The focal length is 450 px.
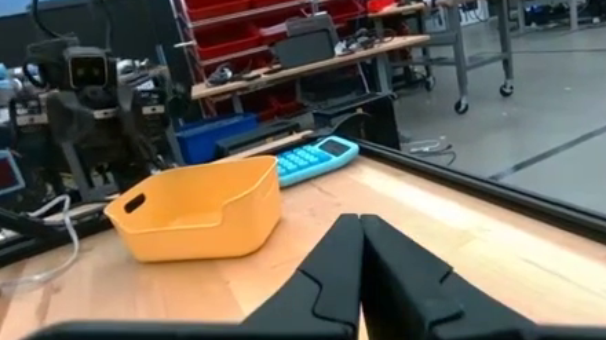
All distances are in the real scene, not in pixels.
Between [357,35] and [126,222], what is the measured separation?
2.943 m

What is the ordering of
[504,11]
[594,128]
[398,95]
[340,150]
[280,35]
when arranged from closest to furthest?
[340,150] → [594,128] → [280,35] → [504,11] → [398,95]

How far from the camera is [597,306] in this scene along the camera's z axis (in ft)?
1.032

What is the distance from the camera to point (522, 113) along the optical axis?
3.116m

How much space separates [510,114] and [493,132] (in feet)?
1.195

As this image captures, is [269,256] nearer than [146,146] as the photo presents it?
Yes

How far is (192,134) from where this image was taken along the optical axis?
101.67 inches

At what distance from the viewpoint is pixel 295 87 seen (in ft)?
10.659

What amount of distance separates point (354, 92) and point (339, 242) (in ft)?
10.741

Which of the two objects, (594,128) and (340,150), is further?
(594,128)

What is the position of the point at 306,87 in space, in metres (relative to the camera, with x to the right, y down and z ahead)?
(0.026, -0.600, 3.213)

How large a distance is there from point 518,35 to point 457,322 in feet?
20.179

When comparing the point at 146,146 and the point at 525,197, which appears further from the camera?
the point at 146,146

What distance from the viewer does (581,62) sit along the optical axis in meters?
3.961

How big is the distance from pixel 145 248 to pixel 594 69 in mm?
4288

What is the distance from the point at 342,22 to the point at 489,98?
1.366 metres

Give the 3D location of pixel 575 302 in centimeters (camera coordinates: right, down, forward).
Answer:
(20.0, 9.7, 32.4)

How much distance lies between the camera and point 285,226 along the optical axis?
553 millimetres

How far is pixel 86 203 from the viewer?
710 millimetres

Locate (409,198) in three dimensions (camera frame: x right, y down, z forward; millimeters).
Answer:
(131, 35, 544)

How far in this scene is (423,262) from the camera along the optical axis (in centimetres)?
7.8

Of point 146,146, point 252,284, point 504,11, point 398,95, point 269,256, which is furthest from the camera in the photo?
point 398,95

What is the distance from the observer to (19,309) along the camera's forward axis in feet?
1.662
